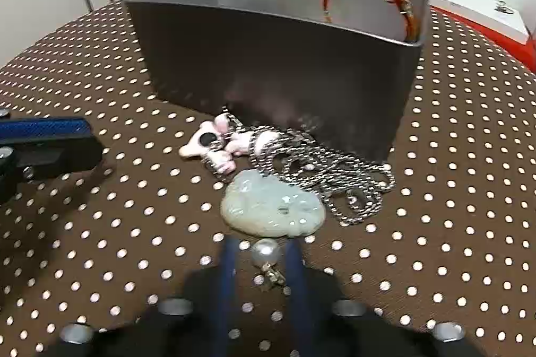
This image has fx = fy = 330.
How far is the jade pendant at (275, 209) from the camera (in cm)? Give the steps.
Actual size: about 4.3 cm
Opposite edges: (224, 191), (321, 226)
Size in pixels = sqrt((321 - 224)^2 + (226 - 191)^2) = 103 px
Distance from the camera = focal length * actual size / size in pixels = 330 * 4.3 / 103 = 13.8 cm
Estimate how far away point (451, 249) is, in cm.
12.3
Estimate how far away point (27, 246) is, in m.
0.132
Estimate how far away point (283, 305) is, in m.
0.116
